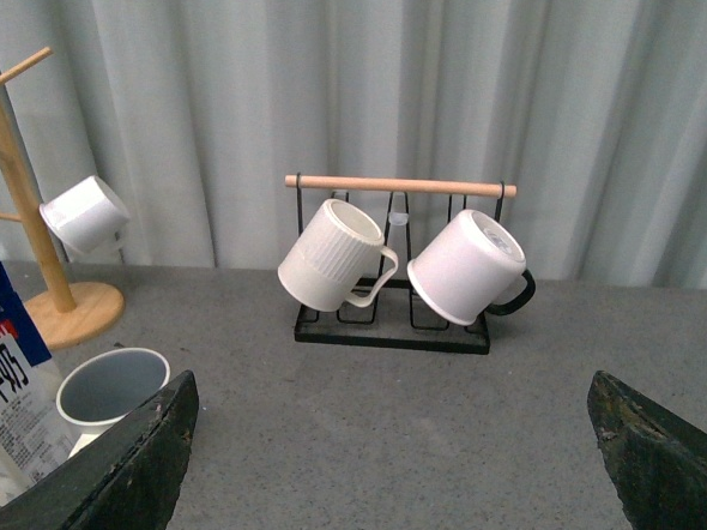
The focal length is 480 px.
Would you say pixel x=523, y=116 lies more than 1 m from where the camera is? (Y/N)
N
